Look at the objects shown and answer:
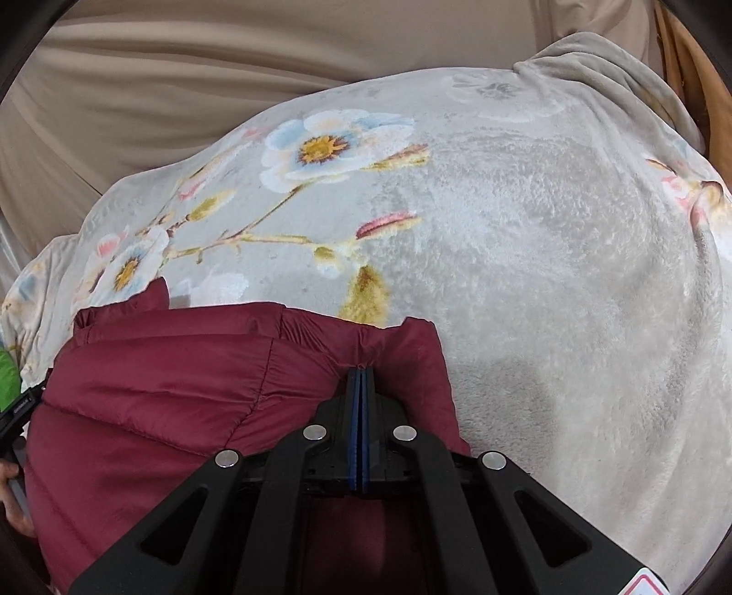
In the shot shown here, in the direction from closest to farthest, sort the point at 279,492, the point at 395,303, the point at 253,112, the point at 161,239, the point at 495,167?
the point at 279,492 → the point at 395,303 → the point at 495,167 → the point at 161,239 → the point at 253,112

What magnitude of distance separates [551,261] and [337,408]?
143 millimetres

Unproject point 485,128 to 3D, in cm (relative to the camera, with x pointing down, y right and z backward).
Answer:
(-18.1, 12.2, -23.2)

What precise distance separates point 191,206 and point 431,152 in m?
0.295

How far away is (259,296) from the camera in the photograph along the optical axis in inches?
7.62

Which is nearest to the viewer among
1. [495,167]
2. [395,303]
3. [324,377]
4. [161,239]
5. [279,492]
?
[279,492]

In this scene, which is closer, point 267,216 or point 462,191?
point 462,191

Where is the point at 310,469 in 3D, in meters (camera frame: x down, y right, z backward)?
(0.046, -0.016, -0.069)

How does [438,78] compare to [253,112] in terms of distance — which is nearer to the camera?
[438,78]

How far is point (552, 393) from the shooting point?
10.6 cm

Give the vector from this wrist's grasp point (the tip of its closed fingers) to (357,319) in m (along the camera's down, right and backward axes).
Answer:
(-0.028, -0.006, -0.039)

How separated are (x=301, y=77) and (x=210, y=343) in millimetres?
451

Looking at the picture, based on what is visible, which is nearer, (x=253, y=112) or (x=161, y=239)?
(x=161, y=239)

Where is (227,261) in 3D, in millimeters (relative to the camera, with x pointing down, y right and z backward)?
(-38, -120, -222)

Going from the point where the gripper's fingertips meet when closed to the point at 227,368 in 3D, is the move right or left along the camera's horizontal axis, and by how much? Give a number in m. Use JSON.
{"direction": "left", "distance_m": 0.068}

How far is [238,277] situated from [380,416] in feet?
0.537

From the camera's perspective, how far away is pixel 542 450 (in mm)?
95

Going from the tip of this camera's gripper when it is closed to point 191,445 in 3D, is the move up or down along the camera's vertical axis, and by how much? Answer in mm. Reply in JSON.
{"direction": "down", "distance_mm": 30}

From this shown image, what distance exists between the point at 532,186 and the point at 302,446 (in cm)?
22.5

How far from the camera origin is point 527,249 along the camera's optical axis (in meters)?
0.152

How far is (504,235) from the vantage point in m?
0.163

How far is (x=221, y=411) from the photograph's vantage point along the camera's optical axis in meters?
0.114

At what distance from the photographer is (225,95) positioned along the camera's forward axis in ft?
1.111

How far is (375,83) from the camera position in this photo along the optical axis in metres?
0.346

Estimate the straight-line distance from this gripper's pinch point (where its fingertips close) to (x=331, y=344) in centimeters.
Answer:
2.7

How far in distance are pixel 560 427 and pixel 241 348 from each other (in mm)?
154

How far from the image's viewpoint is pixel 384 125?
10.51 inches
